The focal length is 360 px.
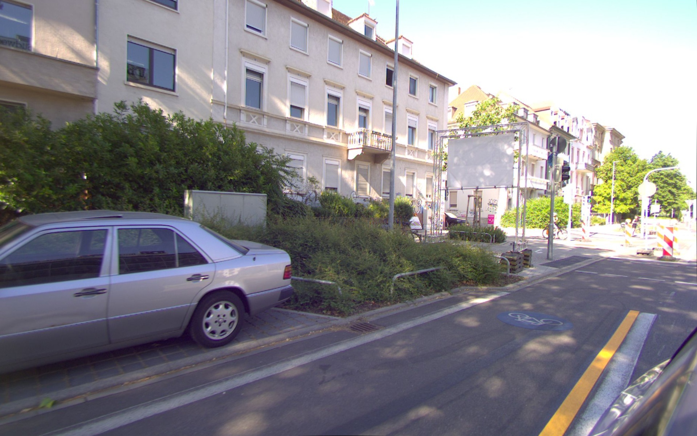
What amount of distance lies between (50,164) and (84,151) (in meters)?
0.89

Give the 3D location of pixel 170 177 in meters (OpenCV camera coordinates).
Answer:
(-5.05, -1.01, 10.47)

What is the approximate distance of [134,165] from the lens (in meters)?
9.68

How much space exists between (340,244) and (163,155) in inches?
314

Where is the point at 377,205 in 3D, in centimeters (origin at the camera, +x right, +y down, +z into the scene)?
(206, -52, 2189)

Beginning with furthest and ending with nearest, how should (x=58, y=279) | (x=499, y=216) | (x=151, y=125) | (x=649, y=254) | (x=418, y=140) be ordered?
(x=499, y=216), (x=418, y=140), (x=649, y=254), (x=151, y=125), (x=58, y=279)

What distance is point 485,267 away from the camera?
8.03 meters

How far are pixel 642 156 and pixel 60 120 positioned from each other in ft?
245

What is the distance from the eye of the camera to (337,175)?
21.2 meters

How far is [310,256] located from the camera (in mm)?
7656

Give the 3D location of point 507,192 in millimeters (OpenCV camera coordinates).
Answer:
(17008, -2166, 37399)

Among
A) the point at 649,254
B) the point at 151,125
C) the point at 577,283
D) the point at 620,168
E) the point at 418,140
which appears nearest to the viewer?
the point at 577,283

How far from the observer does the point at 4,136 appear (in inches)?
344

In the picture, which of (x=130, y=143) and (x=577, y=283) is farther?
(x=130, y=143)

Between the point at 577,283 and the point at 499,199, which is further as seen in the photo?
the point at 499,199

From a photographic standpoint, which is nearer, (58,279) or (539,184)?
(58,279)

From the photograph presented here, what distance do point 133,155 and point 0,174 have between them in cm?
283

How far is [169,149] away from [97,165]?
1.87 meters

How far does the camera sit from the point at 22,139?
28.8 ft

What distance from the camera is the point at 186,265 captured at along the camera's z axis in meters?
3.83

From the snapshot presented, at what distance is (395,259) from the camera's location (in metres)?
7.22

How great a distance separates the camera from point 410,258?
750 cm

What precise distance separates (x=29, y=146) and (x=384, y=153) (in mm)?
17389
